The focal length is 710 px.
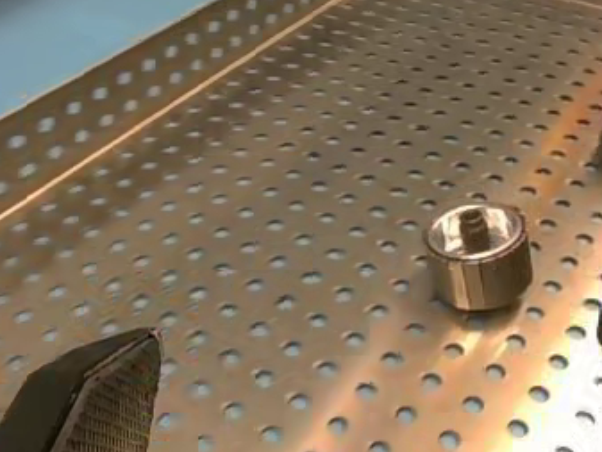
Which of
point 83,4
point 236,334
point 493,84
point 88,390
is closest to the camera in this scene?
point 88,390

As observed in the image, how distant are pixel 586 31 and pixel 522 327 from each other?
21.4 centimetres

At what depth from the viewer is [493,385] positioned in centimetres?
22.0

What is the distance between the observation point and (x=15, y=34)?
41.1 centimetres

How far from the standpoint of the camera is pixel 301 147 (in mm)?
312

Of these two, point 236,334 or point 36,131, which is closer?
point 236,334

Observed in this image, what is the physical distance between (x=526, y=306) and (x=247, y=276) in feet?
0.327

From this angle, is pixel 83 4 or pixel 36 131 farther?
pixel 83 4

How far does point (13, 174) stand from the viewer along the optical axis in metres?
0.297

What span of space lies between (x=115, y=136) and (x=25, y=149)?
4.1 cm

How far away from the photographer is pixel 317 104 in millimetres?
336

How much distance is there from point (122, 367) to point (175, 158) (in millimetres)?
228

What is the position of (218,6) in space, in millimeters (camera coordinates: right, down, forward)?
(-41, -111, 358)

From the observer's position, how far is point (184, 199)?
29.2 centimetres

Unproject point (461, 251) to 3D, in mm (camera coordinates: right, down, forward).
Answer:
(59, 9, 255)

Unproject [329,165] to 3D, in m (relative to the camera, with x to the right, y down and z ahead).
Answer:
(0.013, -0.026, 0.302)

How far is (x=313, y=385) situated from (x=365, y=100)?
0.159 m

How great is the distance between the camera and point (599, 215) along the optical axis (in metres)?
0.272

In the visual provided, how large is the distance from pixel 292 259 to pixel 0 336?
4.19 inches

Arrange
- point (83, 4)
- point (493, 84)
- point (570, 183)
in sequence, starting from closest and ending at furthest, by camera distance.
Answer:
point (570, 183)
point (493, 84)
point (83, 4)

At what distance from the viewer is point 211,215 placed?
0.284 m

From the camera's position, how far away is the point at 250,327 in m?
0.243

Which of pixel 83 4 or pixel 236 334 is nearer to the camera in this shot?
pixel 236 334
